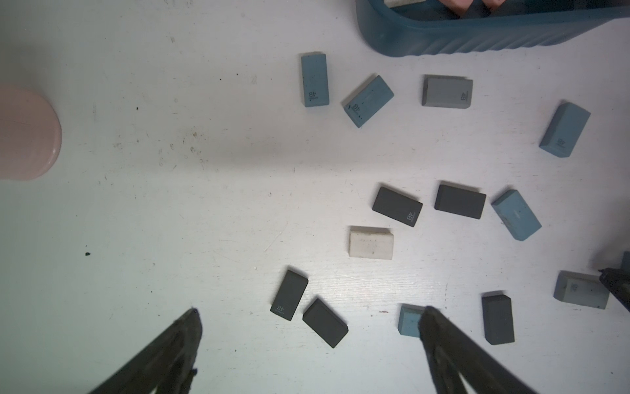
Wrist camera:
Question: How far forward of the tool tip is the dark eraser at 401,208, along the tool axis? Measure in centimetres. Digits only.
Answer: 13.2

Question: State whether the off-white eraser at 370,245 appears left or right of the gripper.
Answer: right

Question: How big is the gap between the gripper tips and the black eraser at 320,317? Measure in centimetres. Digits only.
Answer: 15.5

